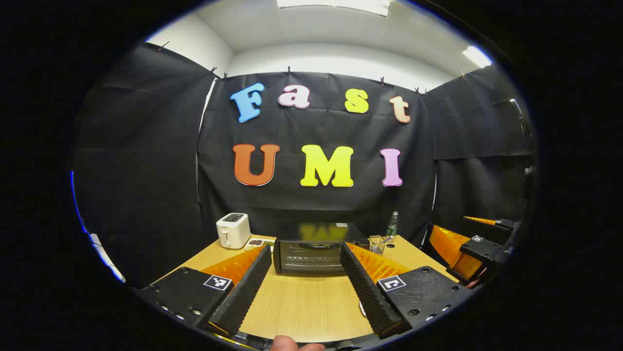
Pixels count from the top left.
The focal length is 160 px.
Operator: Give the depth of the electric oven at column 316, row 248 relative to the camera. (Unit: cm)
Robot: 43 cm
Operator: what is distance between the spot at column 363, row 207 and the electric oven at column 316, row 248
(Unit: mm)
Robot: 558 mm
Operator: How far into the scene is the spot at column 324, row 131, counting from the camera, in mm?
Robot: 918 mm
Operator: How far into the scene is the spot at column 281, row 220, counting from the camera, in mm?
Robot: 880 mm
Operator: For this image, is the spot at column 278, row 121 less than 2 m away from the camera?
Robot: Yes
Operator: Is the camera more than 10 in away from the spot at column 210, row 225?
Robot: Yes
